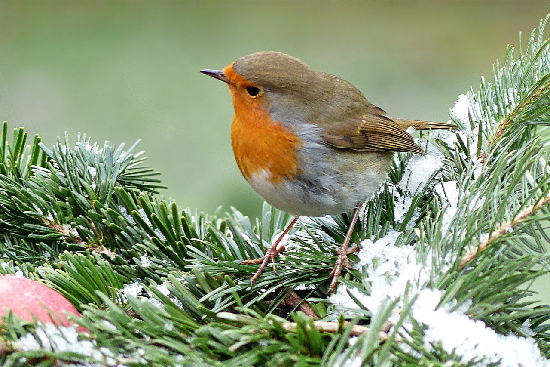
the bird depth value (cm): 39.8
